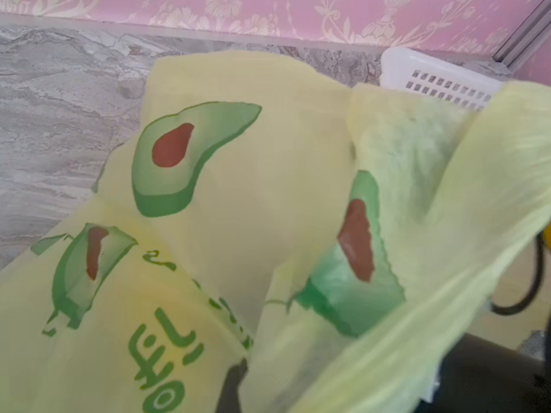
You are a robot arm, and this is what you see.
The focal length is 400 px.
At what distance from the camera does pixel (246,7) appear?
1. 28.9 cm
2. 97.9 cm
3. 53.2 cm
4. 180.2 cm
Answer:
3.
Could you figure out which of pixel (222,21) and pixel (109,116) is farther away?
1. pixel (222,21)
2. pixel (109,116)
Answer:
1.
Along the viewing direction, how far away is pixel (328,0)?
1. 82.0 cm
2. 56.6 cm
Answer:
2.
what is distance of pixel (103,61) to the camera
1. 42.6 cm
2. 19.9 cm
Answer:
1.
